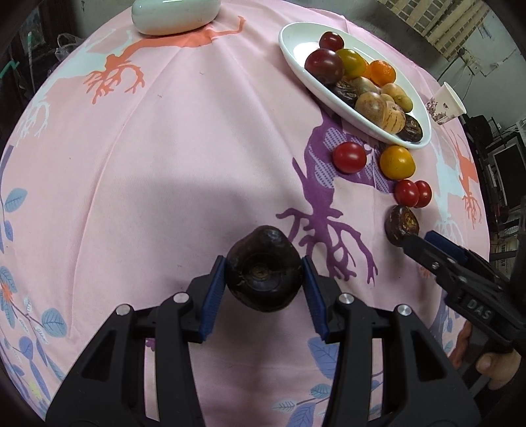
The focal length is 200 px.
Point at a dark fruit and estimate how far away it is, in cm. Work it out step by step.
Pixel: (263, 272)
Edges: (233, 295), (295, 248)
Size in pixels = √((295 − 233)² + (295 − 248)²) = 78 px
Physical size ≈ 4.3 cm
Depth = focal length × physical size / size in pixels = 200 × 4.3 / 78 = 11.0 cm
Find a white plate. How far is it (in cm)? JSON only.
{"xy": [298, 39], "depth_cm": 21.2}
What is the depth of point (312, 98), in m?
0.190
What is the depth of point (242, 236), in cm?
14.2
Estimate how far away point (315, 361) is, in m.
0.128
